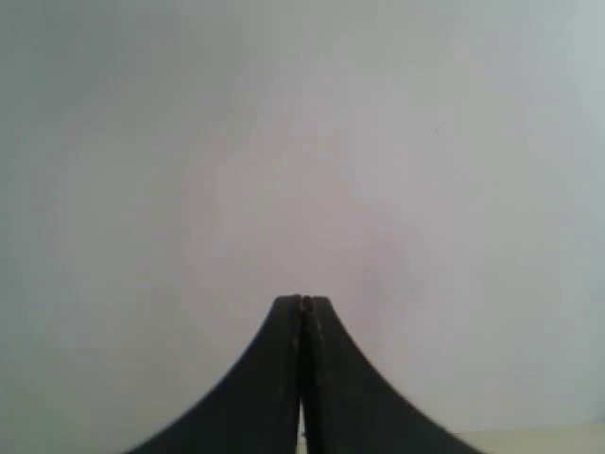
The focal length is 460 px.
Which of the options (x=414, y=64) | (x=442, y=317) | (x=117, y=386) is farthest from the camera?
(x=442, y=317)

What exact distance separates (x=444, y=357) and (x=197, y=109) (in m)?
0.579

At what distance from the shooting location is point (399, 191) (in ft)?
2.465

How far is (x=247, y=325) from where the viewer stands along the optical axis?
70.5 centimetres

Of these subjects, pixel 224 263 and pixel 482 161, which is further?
pixel 482 161

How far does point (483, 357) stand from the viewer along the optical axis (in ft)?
2.728

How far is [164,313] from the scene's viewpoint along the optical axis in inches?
26.29

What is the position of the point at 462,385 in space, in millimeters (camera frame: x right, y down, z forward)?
(284, 315, 823)

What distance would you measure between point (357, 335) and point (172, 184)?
14.83 inches

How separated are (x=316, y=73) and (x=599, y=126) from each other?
1.776 feet

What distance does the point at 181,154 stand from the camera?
64.7 cm

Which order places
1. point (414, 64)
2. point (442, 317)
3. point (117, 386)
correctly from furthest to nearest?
1. point (442, 317)
2. point (414, 64)
3. point (117, 386)

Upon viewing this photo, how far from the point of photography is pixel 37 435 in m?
0.631

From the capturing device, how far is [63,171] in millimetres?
609

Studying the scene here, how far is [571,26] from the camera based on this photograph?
2.616ft

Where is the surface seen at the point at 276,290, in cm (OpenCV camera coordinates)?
(-3.7, 13.1, 71.2)

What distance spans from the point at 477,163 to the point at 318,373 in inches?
30.25

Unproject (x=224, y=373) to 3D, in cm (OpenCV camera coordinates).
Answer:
(-11.4, 25.0, 69.8)

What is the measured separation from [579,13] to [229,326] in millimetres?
777

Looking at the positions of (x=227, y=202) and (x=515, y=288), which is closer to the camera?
(x=227, y=202)

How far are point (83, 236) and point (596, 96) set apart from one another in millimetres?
870

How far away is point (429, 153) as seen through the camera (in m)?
0.757

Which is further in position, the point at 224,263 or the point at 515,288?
the point at 515,288
